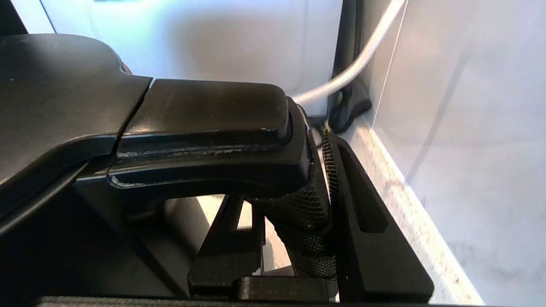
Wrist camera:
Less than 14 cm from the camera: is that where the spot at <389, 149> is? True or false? false
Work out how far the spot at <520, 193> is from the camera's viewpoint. approximately 15.3 cm
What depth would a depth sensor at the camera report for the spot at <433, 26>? approximately 21.5 cm
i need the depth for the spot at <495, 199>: approximately 16.9 cm
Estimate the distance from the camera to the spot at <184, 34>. approximately 30.0 cm
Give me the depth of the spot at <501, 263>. approximately 16.9 cm
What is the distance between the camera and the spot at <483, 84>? approximately 17.3 cm
